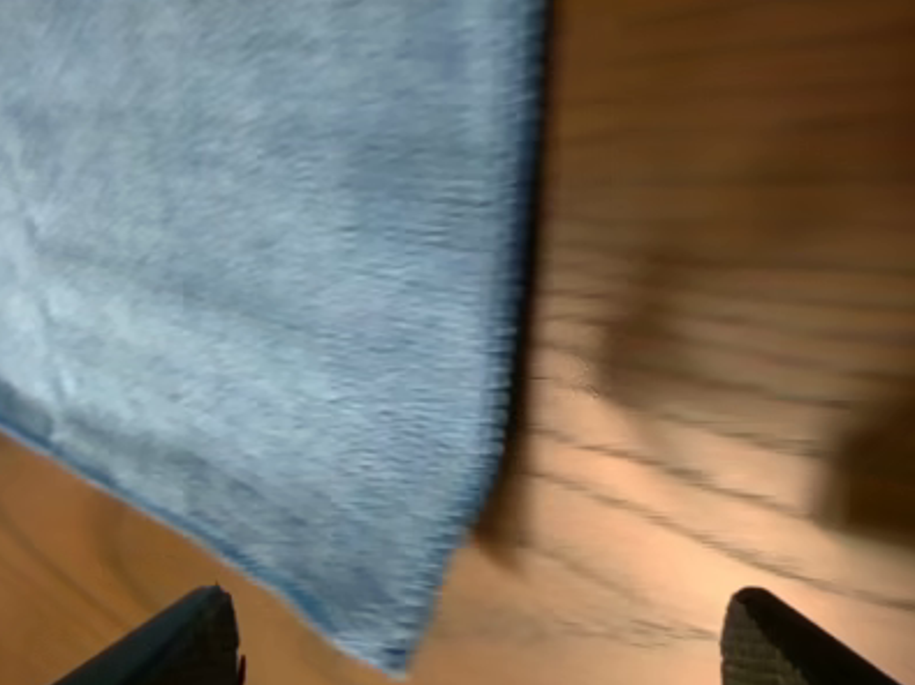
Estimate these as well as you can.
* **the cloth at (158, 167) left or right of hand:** Left
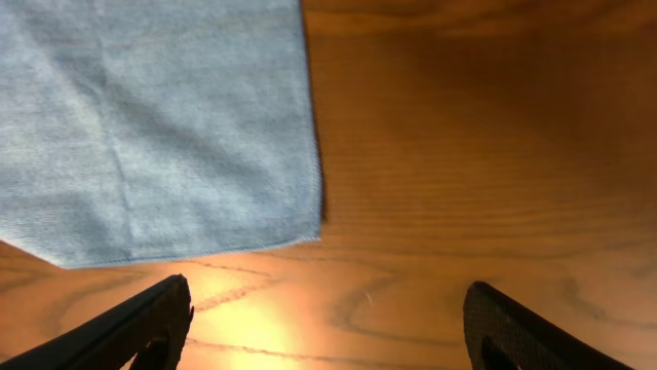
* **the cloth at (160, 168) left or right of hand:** Left
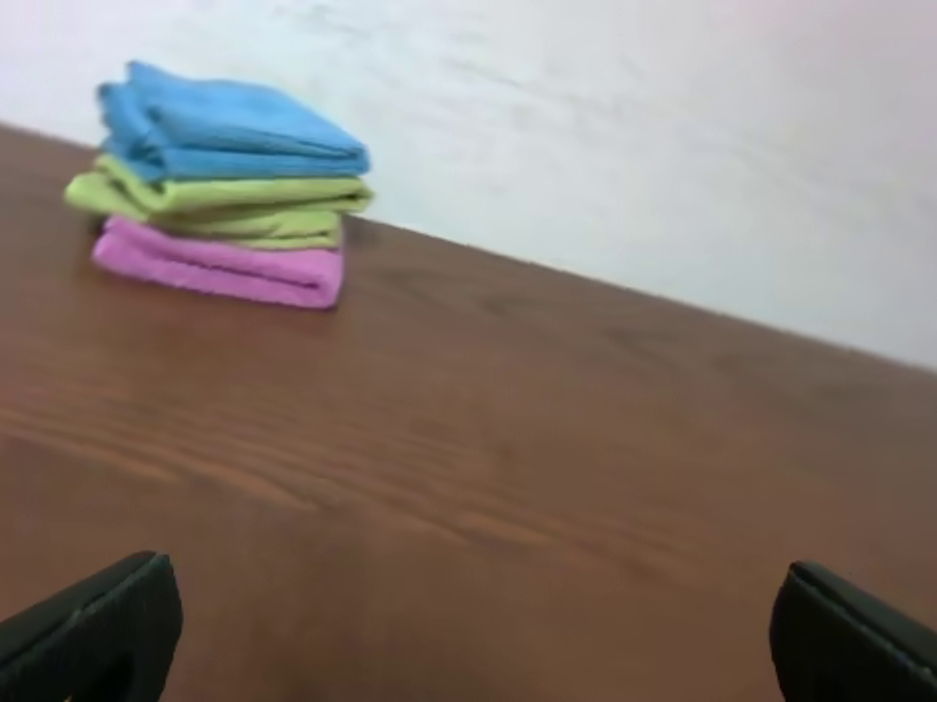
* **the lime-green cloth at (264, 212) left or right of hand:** Left
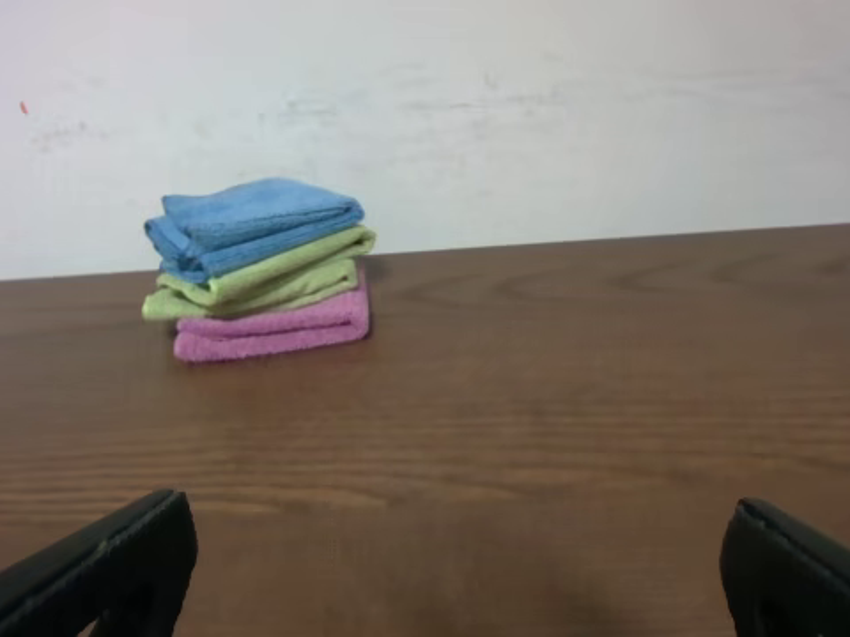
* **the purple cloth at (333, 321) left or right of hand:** Left
